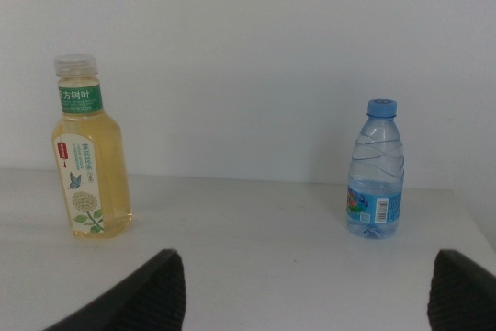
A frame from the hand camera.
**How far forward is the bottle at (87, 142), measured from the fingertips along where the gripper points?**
32.1 cm.

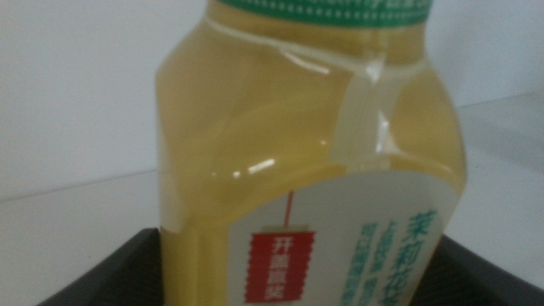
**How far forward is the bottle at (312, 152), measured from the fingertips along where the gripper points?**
19.4 cm.

